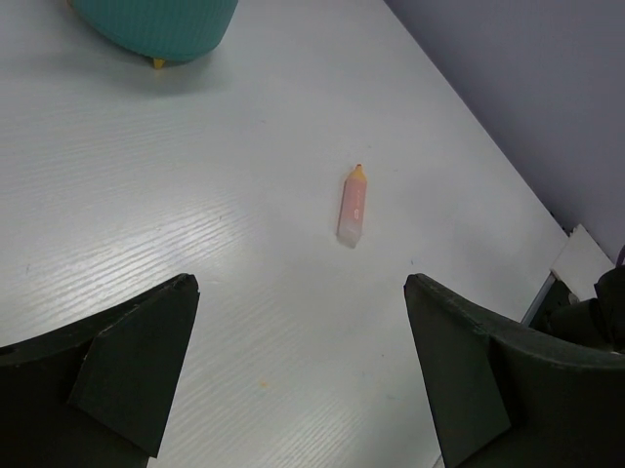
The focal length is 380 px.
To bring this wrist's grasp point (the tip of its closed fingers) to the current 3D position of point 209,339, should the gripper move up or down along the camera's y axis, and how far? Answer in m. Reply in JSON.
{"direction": "down", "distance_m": 0.054}

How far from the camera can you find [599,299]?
0.423 meters

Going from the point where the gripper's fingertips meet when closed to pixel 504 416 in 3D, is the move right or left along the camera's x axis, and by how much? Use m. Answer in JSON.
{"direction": "right", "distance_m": 0.042}

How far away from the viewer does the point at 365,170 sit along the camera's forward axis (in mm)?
442

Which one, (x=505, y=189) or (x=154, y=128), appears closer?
(x=154, y=128)

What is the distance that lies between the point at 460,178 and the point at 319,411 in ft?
1.284

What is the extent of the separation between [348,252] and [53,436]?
312 millimetres

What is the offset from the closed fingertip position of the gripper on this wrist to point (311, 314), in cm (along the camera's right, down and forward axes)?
(0.2, 4.6, 16.9)

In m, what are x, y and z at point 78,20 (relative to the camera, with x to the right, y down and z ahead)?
(-0.209, -0.193, 0.334)

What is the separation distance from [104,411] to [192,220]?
9.01 inches

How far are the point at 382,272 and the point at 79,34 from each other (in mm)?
348

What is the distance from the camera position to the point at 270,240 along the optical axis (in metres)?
0.331

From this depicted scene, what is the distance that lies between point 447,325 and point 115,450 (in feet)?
0.293

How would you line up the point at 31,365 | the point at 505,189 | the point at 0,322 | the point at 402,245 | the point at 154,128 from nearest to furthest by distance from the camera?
the point at 31,365 → the point at 0,322 → the point at 154,128 → the point at 402,245 → the point at 505,189

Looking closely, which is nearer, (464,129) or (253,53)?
(253,53)

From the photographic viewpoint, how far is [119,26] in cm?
31.0

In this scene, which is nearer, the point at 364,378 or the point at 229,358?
the point at 229,358

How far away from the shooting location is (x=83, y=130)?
0.291 metres

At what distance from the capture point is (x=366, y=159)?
0.452 metres

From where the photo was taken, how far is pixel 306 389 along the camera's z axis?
0.286m

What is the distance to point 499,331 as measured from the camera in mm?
86

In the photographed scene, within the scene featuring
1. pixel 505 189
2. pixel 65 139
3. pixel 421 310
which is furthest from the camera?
pixel 505 189

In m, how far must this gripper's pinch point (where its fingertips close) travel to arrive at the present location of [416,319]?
0.046

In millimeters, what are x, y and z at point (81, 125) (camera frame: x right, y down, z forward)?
(-180, -88, 291)

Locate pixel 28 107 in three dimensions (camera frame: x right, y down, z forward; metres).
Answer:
(-0.210, -0.097, 0.277)

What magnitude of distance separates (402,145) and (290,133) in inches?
6.81

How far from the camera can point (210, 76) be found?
38.5 centimetres
